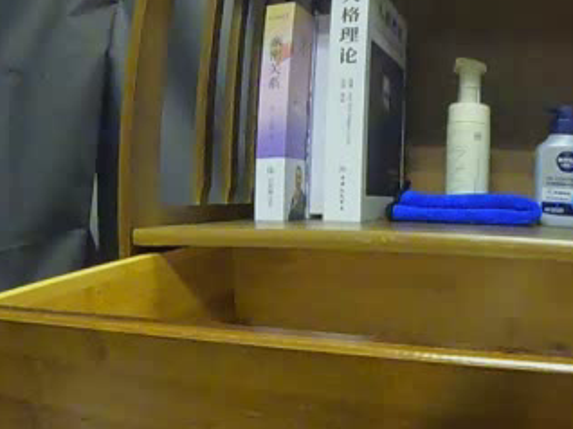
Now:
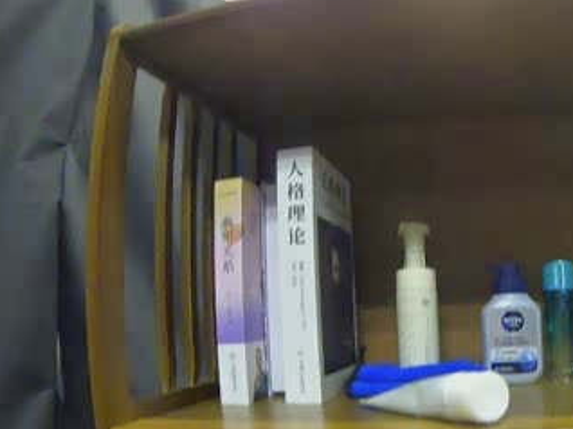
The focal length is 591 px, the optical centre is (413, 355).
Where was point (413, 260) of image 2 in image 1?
[468, 96]
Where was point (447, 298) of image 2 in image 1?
[501, 139]
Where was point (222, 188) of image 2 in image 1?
[274, 11]
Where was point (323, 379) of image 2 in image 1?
[364, 198]
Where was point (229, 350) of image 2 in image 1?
[268, 165]
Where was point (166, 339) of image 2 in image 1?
[203, 161]
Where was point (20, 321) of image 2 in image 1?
[58, 169]
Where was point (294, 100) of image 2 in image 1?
out of view
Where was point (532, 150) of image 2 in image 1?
out of view
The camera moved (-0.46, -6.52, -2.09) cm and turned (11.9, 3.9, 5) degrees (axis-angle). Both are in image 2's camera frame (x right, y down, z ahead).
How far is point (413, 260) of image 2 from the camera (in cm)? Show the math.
In image 1: (468, 96)
Lens distortion: too large to triangulate
Depth ≈ 62.1 cm
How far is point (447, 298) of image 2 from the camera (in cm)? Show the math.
In image 1: (501, 139)
Lens distortion: too large to triangulate
Depth ≈ 70.3 cm
